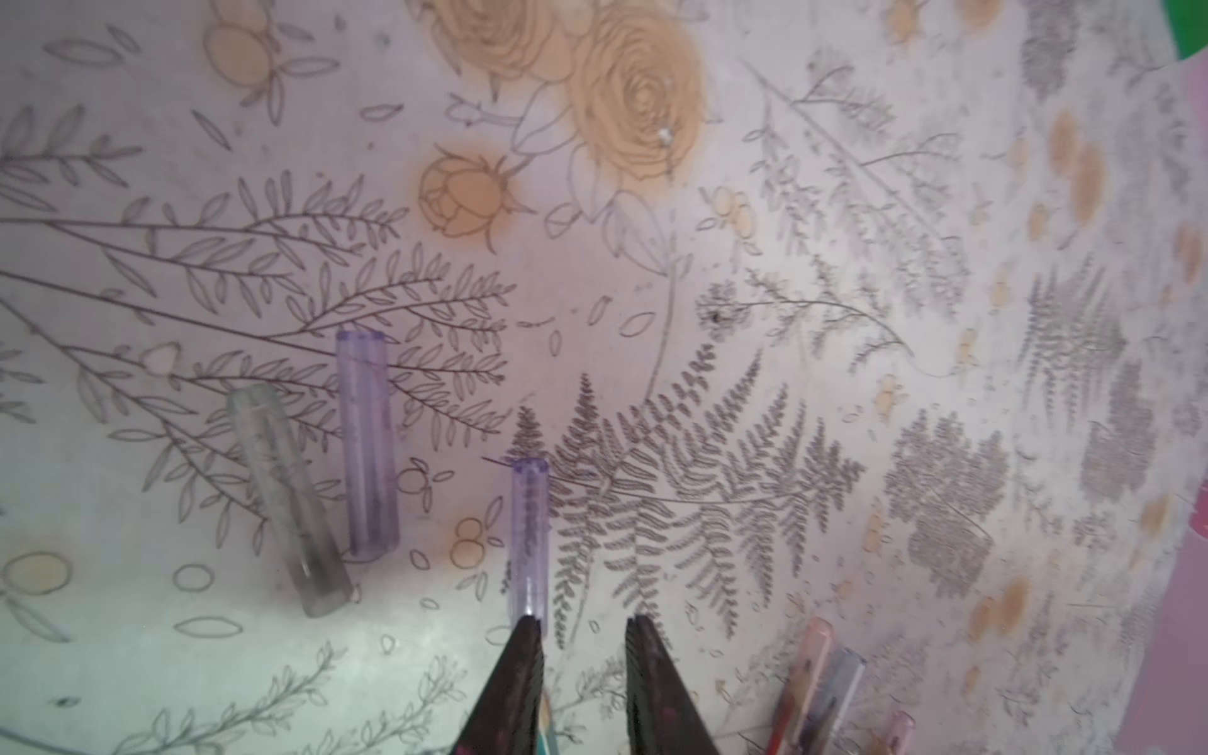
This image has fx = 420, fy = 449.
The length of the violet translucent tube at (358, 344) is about 48 millimeters.
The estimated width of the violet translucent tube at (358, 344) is 10 millimeters.
